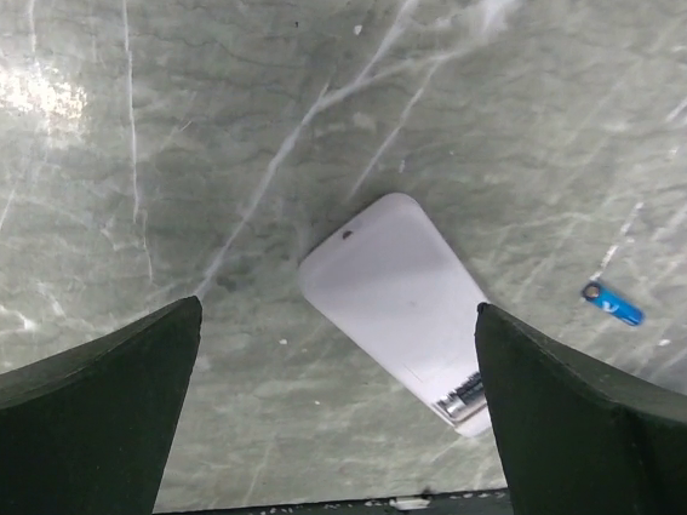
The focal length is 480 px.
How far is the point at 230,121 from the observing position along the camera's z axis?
0.152 m

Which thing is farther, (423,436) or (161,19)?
(423,436)

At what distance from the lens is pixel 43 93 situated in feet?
0.445

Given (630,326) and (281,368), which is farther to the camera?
(630,326)

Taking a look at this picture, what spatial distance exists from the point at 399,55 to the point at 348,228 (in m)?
0.062

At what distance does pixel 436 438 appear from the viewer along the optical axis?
0.892 feet

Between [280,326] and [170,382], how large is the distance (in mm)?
77

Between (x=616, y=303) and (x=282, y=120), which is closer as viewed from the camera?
(x=282, y=120)

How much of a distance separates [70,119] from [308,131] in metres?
0.072

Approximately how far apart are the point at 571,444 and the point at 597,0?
15.3 cm

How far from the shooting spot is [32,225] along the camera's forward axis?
154 millimetres

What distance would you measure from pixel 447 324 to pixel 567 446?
11.3 cm

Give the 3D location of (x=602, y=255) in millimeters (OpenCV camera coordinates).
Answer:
(127, -1, 228)

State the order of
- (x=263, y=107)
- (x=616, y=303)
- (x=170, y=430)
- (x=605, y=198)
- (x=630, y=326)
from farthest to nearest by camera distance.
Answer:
(x=630, y=326) > (x=616, y=303) > (x=605, y=198) > (x=263, y=107) > (x=170, y=430)

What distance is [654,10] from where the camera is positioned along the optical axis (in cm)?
16.8

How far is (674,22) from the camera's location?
0.568 feet

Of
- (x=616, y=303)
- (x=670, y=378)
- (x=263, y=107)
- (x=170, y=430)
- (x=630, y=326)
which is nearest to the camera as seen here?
(x=170, y=430)

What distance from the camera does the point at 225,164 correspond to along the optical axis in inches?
6.27

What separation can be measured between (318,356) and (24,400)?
0.149 m

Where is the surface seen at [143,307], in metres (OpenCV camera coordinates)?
(-0.075, 0.019, 0.180)

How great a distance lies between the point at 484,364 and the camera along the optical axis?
142 millimetres

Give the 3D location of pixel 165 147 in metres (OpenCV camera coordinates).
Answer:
(-0.056, -0.035, 0.151)

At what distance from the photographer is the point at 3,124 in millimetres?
137
